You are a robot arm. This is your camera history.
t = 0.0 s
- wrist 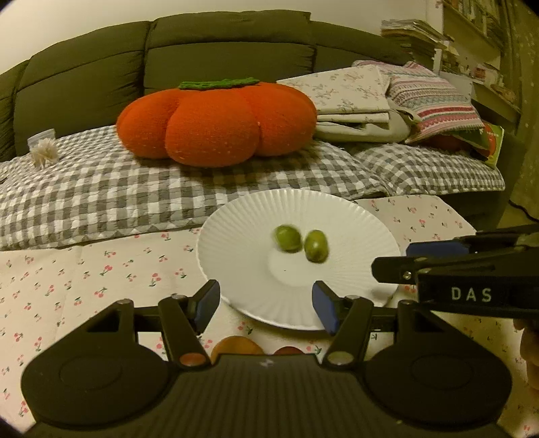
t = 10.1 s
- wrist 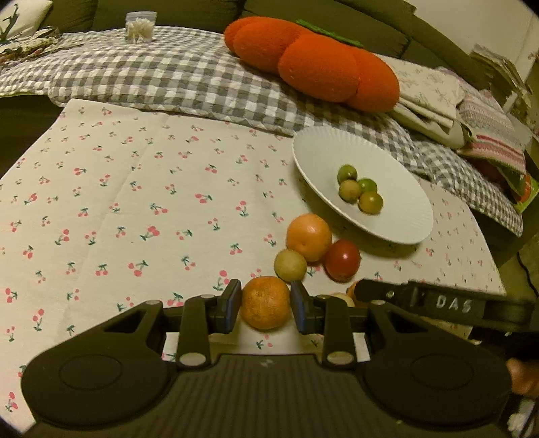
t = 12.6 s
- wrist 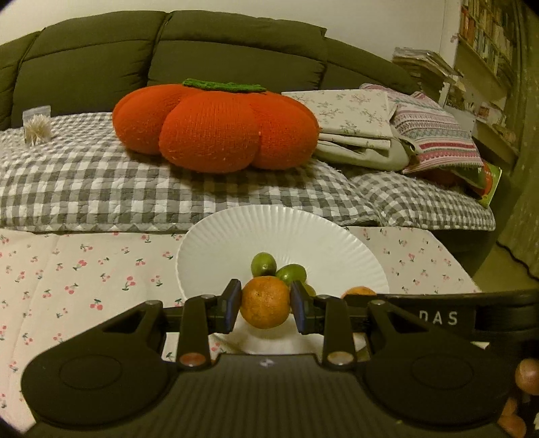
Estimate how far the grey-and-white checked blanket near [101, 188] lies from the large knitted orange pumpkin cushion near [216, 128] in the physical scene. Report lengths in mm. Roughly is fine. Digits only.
168
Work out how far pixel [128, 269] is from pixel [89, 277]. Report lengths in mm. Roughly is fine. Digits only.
47
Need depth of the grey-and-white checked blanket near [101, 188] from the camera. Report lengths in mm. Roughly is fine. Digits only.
271
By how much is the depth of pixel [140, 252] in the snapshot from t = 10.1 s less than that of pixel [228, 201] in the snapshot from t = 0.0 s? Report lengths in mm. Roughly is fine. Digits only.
138
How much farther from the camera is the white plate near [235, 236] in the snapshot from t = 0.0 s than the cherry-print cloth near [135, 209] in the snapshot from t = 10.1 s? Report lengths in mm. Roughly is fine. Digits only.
65
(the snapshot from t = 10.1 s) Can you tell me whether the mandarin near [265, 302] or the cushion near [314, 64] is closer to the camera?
mandarin
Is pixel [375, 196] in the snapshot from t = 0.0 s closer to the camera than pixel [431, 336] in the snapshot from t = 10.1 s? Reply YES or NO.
NO
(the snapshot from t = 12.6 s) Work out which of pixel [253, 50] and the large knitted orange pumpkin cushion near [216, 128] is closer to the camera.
large knitted orange pumpkin cushion near [216, 128]
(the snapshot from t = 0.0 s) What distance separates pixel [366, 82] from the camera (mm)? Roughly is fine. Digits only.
526
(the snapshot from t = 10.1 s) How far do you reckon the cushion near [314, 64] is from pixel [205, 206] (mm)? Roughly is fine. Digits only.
259
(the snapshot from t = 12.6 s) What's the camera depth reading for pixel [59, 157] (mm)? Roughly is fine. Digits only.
276
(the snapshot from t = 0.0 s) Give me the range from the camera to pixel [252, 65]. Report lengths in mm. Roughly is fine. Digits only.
695
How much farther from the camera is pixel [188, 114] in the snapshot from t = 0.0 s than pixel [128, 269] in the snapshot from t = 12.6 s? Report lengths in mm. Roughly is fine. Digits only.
58
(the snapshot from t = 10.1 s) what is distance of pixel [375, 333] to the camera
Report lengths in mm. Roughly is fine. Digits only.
76
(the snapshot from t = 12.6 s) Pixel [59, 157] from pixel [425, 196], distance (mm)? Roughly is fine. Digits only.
706
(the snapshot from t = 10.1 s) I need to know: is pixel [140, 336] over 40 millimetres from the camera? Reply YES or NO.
YES
